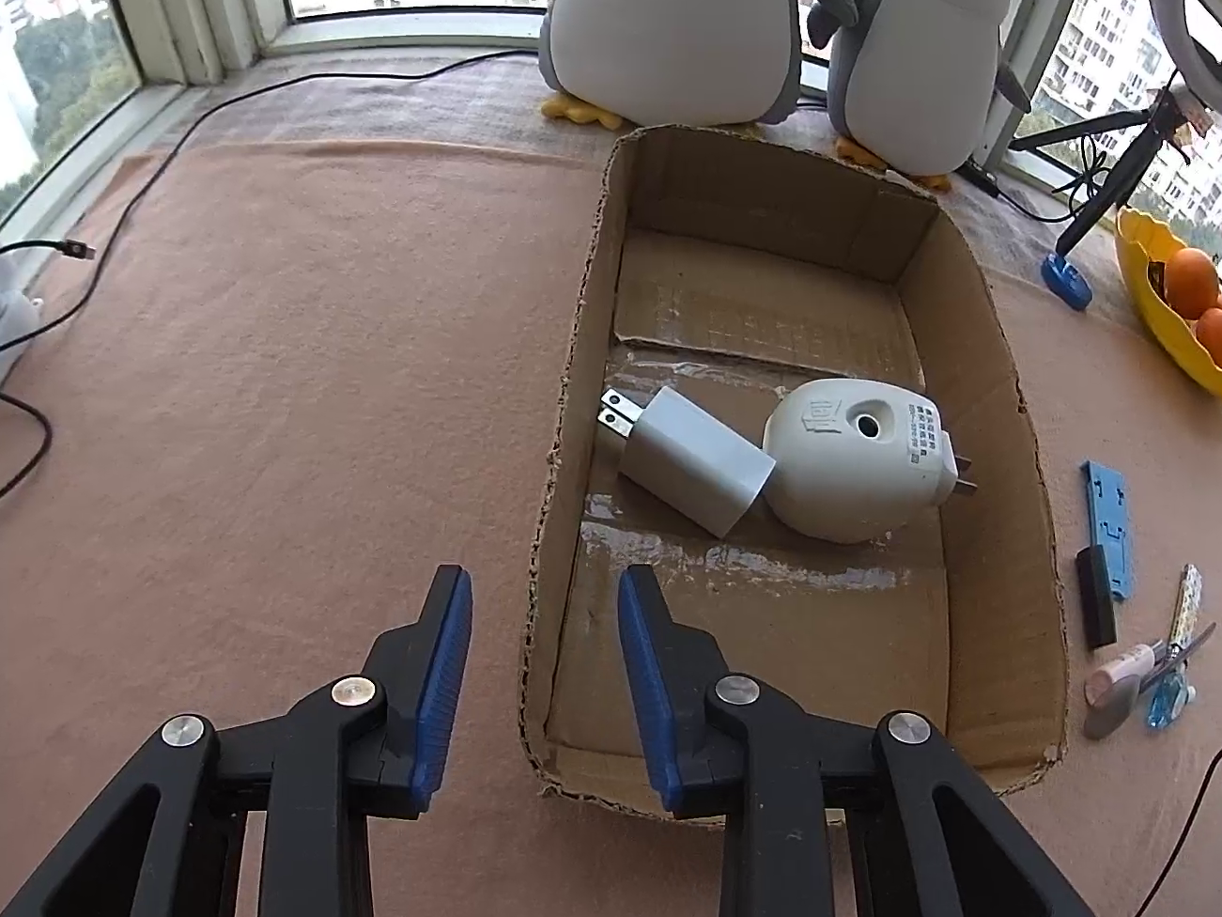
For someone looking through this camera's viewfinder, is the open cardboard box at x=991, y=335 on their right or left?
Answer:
right
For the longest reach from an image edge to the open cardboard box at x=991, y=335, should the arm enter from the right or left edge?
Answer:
left
